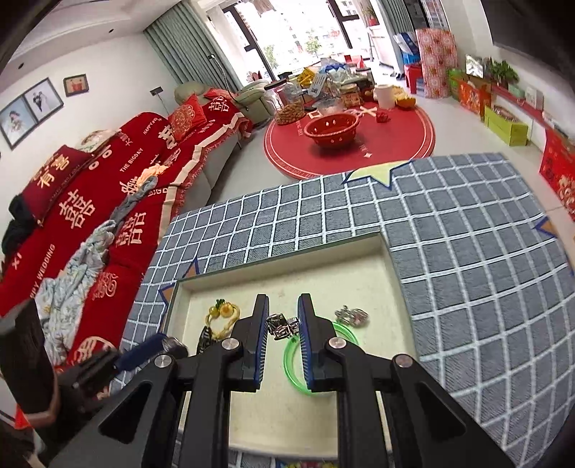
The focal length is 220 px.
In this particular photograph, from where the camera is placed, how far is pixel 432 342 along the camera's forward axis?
15.7 centimetres

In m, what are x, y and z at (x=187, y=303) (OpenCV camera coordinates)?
(-0.143, 0.087, 0.310)

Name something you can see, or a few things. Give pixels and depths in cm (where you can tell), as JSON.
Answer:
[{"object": "silver chain", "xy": [282, 326]}, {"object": "yellow flower bracelet", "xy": [223, 313]}, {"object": "shallow cream tray", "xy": [288, 266], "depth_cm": 26.2}, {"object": "green bangle", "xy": [289, 360]}]

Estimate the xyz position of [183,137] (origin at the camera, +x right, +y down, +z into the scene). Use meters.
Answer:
(-0.905, -1.003, 1.734)

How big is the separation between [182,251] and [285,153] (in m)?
0.517

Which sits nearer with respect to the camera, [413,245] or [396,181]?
[413,245]

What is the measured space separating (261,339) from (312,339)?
2.0 cm

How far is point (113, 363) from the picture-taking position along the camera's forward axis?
5.46 inches

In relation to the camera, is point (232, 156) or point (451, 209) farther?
point (232, 156)

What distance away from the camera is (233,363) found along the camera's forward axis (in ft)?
0.228

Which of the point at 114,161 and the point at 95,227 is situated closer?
the point at 95,227

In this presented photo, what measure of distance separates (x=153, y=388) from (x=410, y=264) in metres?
0.247

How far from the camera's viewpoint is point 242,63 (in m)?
2.845

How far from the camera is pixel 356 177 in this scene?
13.16 inches

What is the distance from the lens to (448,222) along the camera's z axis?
0.218m

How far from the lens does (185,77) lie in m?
2.283

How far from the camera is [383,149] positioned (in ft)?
1.765

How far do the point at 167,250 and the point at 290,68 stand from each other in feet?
14.413
